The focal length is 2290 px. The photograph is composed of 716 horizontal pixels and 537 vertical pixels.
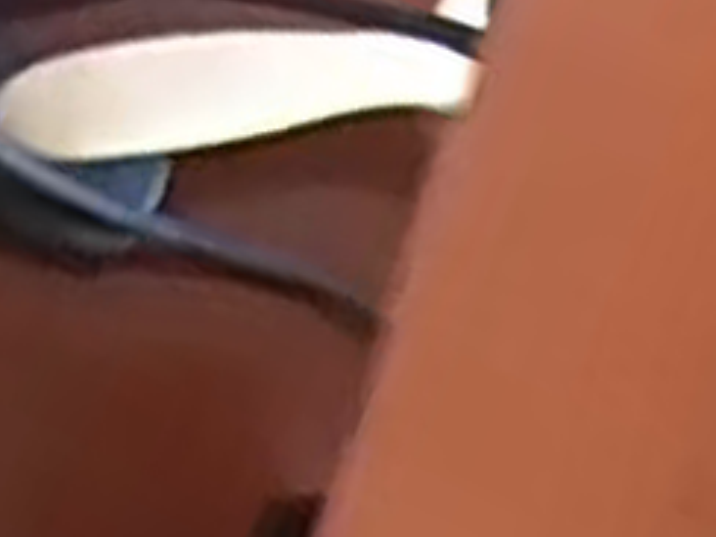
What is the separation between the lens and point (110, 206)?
1.464 ft

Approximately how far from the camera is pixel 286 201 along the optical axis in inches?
18.65

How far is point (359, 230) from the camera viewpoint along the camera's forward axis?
0.478 m

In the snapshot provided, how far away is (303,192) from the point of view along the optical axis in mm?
474

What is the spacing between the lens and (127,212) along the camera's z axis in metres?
0.449
